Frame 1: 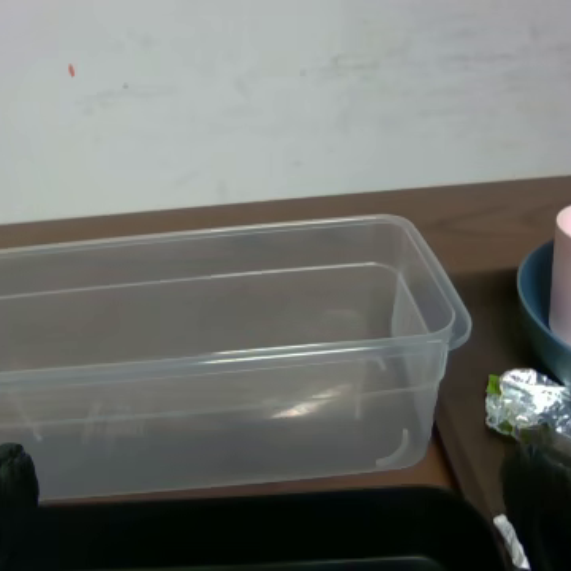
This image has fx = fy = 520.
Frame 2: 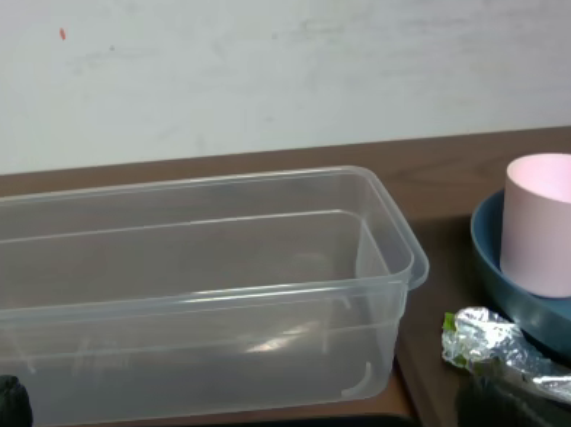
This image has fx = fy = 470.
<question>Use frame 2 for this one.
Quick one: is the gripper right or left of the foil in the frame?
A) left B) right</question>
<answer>A)</answer>
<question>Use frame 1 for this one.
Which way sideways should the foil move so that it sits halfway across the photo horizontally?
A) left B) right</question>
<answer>A)</answer>
